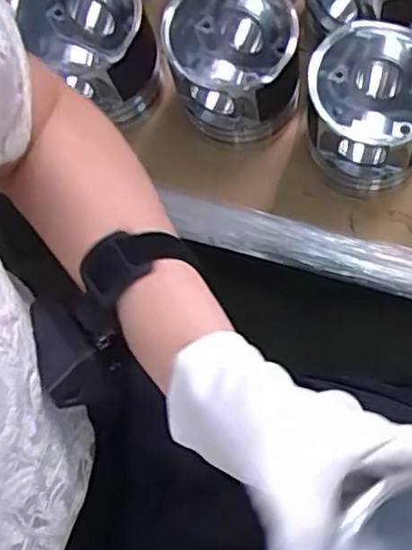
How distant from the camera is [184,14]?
2.009 feet

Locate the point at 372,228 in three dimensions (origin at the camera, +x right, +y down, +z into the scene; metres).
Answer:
(0.160, -0.042, 0.592)

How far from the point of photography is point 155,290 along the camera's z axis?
331mm

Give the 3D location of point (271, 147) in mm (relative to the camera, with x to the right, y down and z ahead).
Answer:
(68, -121, 637)

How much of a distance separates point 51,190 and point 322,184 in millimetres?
303

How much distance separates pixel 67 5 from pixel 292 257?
303mm

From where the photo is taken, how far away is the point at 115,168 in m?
0.378

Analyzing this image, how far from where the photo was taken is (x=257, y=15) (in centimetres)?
58.0

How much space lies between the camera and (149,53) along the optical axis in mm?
670

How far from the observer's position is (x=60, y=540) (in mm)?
375

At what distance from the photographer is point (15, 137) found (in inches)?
13.92

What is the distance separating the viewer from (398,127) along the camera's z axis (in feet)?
1.699

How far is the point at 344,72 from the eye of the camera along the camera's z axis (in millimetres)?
561

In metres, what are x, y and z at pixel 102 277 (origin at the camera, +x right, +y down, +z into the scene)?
(-0.050, 0.003, 0.337)

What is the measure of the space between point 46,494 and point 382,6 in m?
0.465
